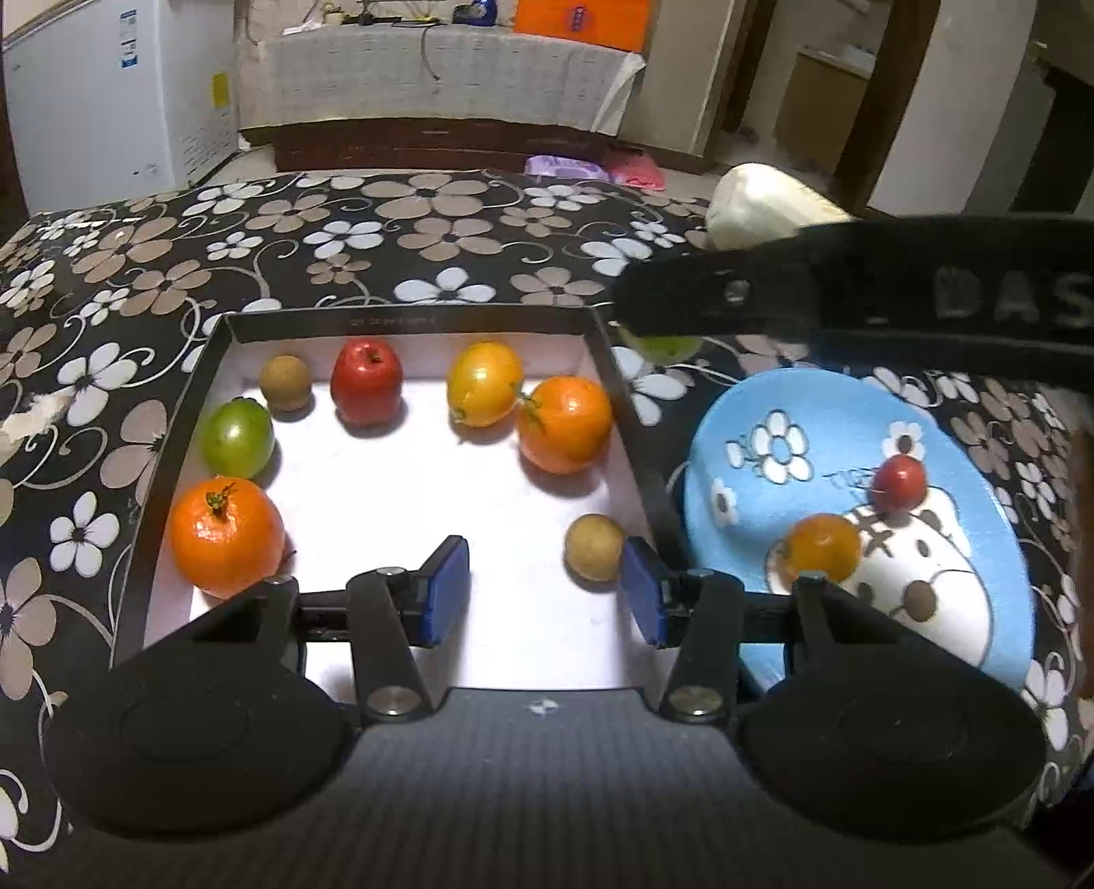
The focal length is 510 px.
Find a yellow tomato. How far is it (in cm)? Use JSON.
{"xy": [487, 371], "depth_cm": 20.8}
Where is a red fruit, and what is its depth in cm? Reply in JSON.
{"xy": [366, 381], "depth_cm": 19.7}
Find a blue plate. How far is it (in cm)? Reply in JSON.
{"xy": [795, 442], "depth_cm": 23.9}
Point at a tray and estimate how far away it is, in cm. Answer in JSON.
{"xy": [362, 501], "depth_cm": 19.1}
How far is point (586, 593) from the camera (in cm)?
18.0
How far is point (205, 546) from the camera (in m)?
0.132
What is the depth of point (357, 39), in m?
1.144
